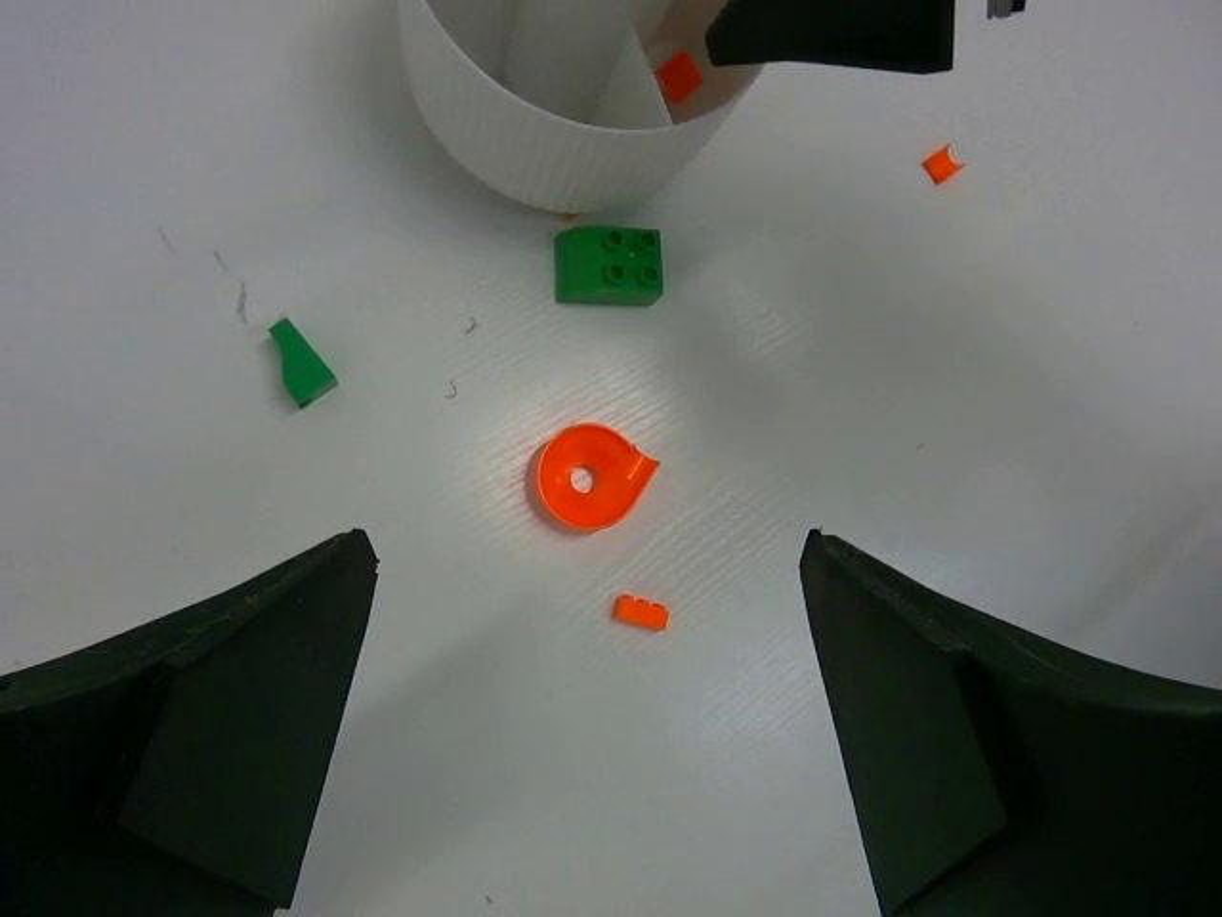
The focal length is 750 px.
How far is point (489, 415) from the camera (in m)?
0.34
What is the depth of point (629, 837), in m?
0.33
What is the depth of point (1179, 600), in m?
0.43
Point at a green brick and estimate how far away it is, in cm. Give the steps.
Position in the image: (608, 266)
Opposite edges: (556, 265), (661, 265)
Size in pixels = 661 - 556 = 105 px
Real size ~ 4.9 cm
Depth = focal length * real size / size in pixels = 750 * 4.9 / 105 = 35.0 cm
